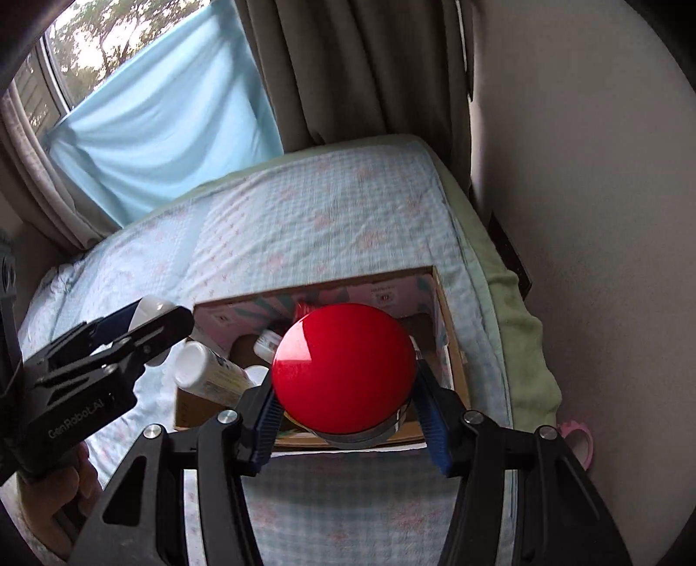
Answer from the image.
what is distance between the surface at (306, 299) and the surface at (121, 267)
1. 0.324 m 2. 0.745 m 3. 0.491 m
2

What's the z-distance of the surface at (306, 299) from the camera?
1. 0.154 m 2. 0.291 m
2

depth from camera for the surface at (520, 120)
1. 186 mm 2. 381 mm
2

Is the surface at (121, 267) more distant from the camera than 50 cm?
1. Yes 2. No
1

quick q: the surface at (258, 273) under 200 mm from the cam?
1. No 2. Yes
1

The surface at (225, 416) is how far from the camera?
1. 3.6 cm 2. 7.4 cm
2

